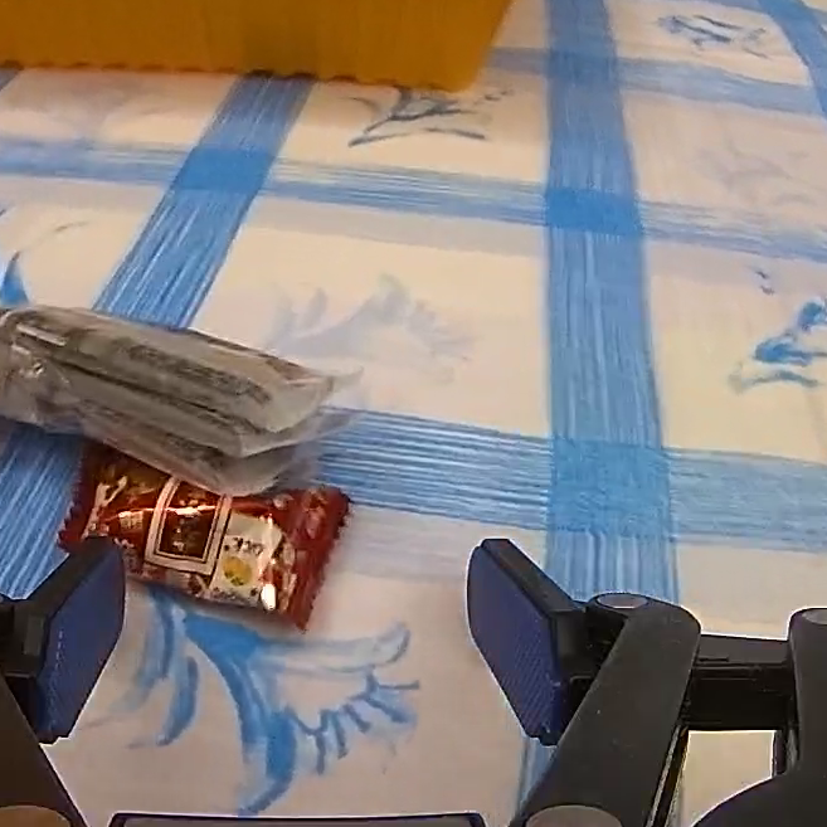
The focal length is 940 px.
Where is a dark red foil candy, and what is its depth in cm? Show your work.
Pixel: (259, 554)
Edges: (77, 492), (326, 561)
Apparent size = sqrt((326 - 77)^2 + (561 - 492)^2) = 258 px
Real size ≈ 4.9 cm
Distance = focal length * real size / apparent size = 940 * 4.9 / 258 = 17.9 cm
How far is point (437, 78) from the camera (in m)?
0.33
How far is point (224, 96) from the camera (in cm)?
33.1
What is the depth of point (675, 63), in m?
0.35
